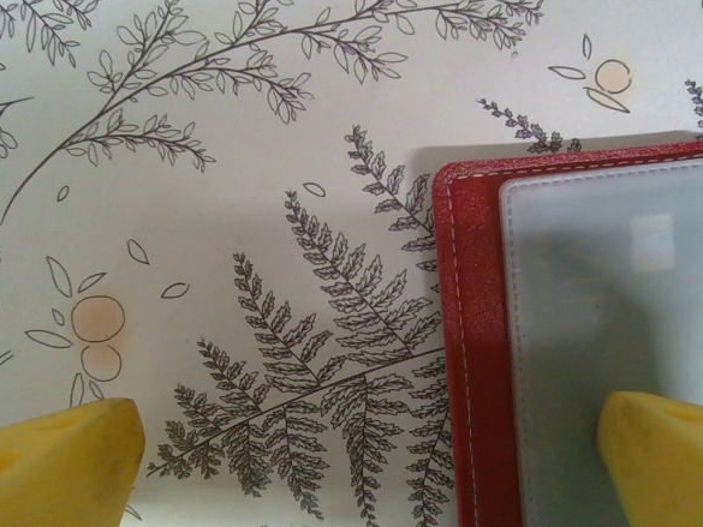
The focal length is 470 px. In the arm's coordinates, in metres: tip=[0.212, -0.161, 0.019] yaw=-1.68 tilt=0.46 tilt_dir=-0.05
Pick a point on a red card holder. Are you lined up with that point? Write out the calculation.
Red card holder: pixel (468, 211)
Spot straight below the gripper: (373, 401)
Offset right in the picture ≈ 0.020 m
Offset up in the picture ≈ 0.041 m
Picture right, in the arm's axes = (cos(yaw), sin(yaw)) = (cos(-1.68), sin(-1.68)) = (-0.109, -0.994)
Picture up, in the arm's axes = (-sin(yaw), cos(yaw)) = (0.994, -0.109)
Move = offset right × picture right + offset up × picture up = 0.020 × (-0.109, -0.994) + 0.041 × (0.994, -0.109) = (0.039, -0.024) m
New position = tip + move = (0.212, -0.161) + (0.039, -0.024) = (0.251, -0.185) m
Length of the move = √(0.039² + (-0.024)²) = 0.046 m
Lined up (within 0.02 m)? 0.046 ≥ 0.02, so no
